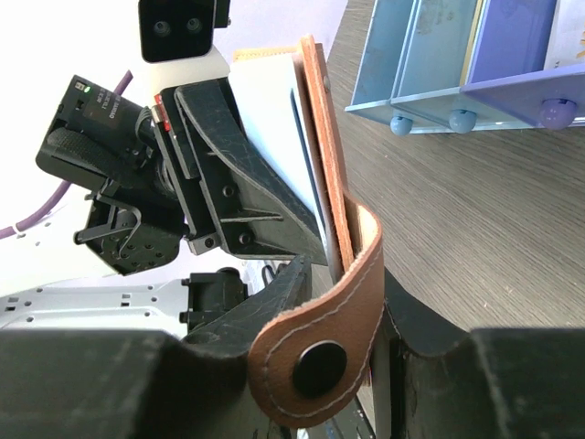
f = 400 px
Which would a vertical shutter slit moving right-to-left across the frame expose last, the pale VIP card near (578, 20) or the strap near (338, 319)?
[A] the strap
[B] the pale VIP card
A

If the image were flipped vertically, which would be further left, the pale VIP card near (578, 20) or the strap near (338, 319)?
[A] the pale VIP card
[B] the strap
B

